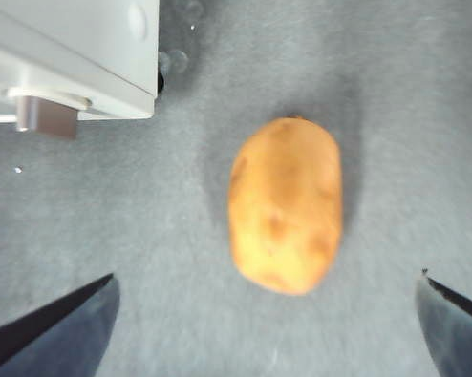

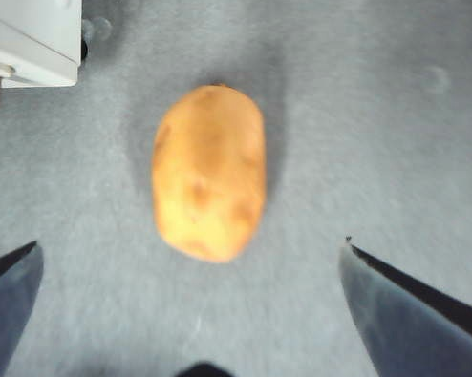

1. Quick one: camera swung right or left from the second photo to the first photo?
Left
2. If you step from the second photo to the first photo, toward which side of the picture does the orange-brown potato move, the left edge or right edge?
Right edge
